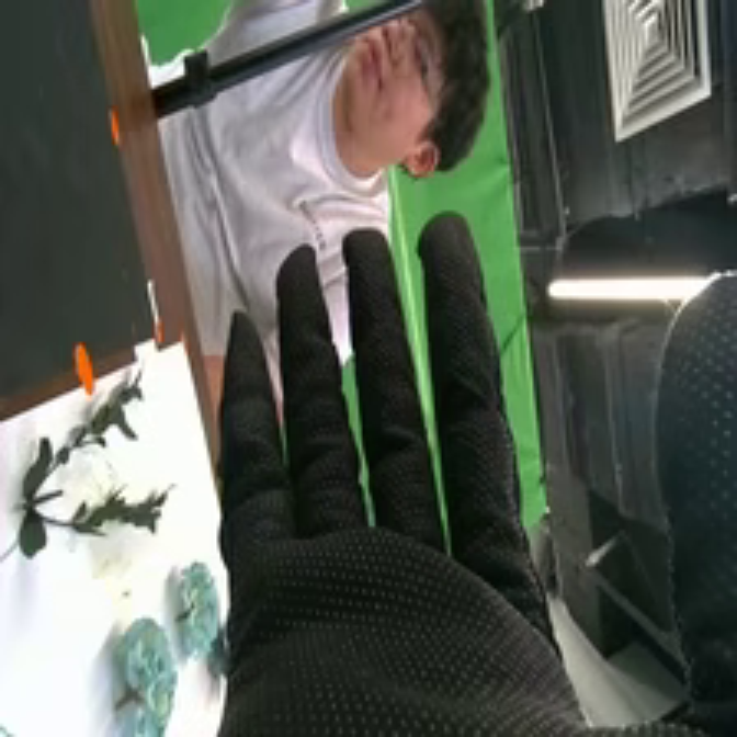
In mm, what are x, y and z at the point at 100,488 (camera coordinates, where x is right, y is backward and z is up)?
(-178, -241, -45)

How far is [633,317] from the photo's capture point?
217.5 cm

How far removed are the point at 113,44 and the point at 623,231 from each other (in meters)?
2.511

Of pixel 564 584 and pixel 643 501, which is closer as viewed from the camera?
pixel 643 501

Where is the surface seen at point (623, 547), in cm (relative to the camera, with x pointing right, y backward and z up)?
(189.0, -277.3, -76.7)

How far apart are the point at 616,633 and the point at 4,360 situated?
12.975 feet

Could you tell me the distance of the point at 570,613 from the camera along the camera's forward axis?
11.485ft

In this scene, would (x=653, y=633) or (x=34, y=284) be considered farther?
(x=653, y=633)

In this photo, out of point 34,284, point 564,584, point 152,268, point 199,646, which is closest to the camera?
point 34,284

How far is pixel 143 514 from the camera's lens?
0.927 feet

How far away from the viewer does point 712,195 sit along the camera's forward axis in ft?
5.713

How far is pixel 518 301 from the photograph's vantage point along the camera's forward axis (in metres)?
1.592

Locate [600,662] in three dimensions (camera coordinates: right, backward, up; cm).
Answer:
(196.7, -317.6, -143.7)

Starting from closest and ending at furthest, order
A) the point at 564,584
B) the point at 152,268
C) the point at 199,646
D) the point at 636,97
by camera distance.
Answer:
the point at 199,646 → the point at 152,268 → the point at 636,97 → the point at 564,584

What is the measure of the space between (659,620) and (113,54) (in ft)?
11.261

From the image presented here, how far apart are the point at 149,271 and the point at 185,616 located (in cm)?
19.8

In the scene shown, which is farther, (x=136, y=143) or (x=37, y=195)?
(x=136, y=143)

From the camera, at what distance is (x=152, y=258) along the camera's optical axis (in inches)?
15.45

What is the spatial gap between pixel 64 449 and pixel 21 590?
0.179 feet

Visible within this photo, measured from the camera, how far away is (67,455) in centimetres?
21.7

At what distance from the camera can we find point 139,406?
0.310 metres

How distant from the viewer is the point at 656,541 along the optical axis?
2.503 m

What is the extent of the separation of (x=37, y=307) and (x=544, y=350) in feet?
10.218
